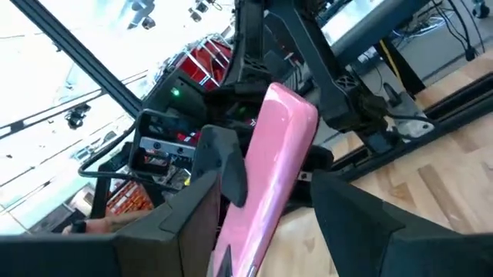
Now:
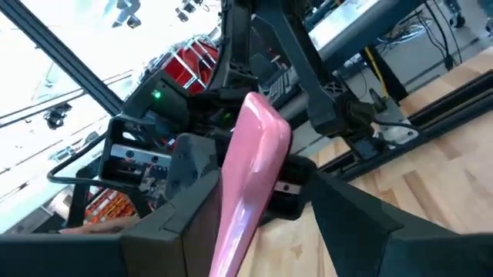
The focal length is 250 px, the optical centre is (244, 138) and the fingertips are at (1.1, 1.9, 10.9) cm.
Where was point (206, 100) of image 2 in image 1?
[222, 95]
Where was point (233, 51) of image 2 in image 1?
[247, 47]
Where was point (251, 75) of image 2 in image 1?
[265, 70]
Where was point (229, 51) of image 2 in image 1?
[243, 47]
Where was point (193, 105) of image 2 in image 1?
[210, 101]
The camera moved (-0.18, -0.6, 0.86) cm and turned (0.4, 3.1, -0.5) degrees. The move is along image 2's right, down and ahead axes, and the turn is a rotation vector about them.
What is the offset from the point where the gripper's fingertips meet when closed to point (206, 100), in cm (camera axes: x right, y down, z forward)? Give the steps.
Match in image 1: (222, 95)
Lens distortion: small
Corrected for the turn = (222, 95) rotated by (-0.4, -3.1, 0.5) degrees = (209, 96)
Shift in y = 96 - 100 = -4 px, too small to triangulate
Estimated depth ≈ 29.6 cm
Right of the camera = (x - centre x) · depth / focal length = (206 - 244) · 29.6 / 250 = -4.5 cm
Down from the camera = (y - centre y) · depth / focal length = (100 - 138) · 29.6 / 250 = -4.5 cm
Offset = (right, down, depth) - fingertips = (-4.5, -4.5, 29.6) - (1.1, 1.9, 10.9) = (-5.6, -6.4, 18.7) cm
Between the fingers? no
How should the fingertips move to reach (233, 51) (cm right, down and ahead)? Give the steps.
Match in image 1: (247, 47)
Lens distortion: small
Corrected for the turn = (247, 47) rotated by (-0.4, -3.1, 0.5) degrees = (234, 49)
Shift in y = 49 - 51 = -2 px, too small to triangulate
Estimated depth ≈ 33.8 cm
Right of the camera = (x - centre x) · depth / focal length = (233 - 244) · 33.8 / 250 = -1.5 cm
Down from the camera = (y - centre y) · depth / focal length = (51 - 138) · 33.8 / 250 = -11.8 cm
Offset = (right, down, depth) - fingertips = (-1.5, -11.8, 33.8) - (1.1, 1.9, 10.9) = (-2.6, -13.7, 22.9) cm
Between the fingers? no
